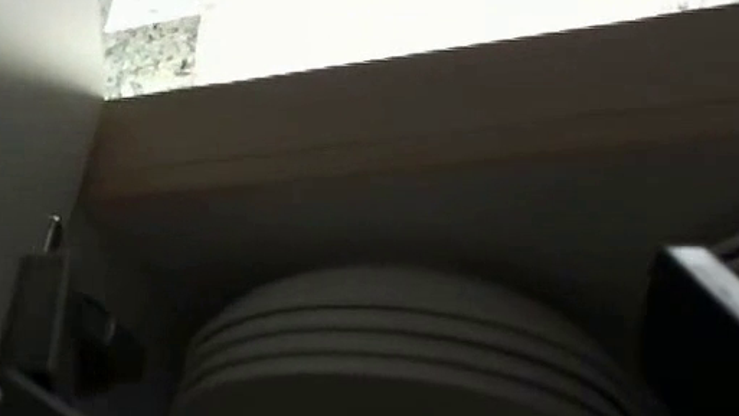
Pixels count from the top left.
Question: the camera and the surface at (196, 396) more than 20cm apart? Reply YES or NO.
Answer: YES

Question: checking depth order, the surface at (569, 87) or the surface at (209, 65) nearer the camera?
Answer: surface at (569, 87)

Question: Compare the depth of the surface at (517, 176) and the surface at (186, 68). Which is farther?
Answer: surface at (186, 68)

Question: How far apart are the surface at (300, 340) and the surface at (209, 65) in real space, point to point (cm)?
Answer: 47.8

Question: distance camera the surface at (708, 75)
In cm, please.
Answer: 43.2

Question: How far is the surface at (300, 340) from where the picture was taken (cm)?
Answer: 48.3

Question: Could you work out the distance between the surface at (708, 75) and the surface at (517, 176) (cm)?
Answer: 7.8

